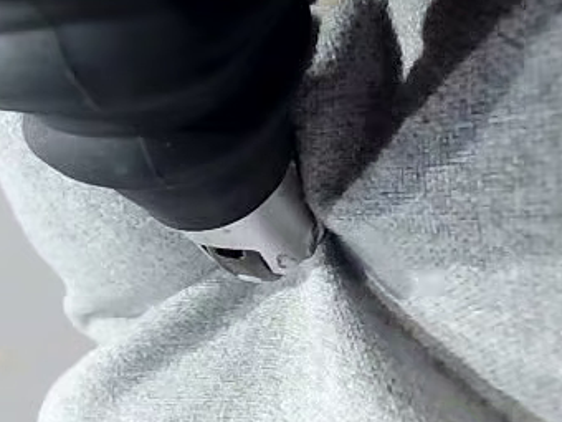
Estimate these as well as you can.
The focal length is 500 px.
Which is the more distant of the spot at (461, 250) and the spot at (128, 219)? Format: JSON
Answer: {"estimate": "spot at (128, 219)"}
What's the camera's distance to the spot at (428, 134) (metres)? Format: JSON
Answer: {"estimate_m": 0.065}
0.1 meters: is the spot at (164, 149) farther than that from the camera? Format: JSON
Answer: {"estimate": false}
